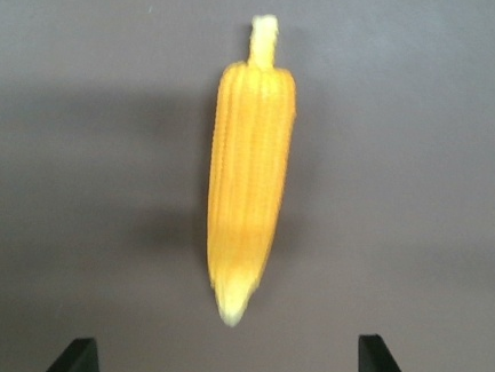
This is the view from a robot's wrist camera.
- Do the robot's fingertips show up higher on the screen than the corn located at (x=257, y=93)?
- No.
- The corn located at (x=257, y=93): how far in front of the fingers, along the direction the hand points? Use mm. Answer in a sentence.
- Counting only the direction the gripper points, the corn located at (x=257, y=93) is ahead of the jaw tips by 101 millimeters.
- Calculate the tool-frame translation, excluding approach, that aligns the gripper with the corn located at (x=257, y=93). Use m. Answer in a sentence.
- To center the corn located at (x=257, y=93) on the tool axis, the gripper moves 0.011 meters to the right and 0.098 meters up.
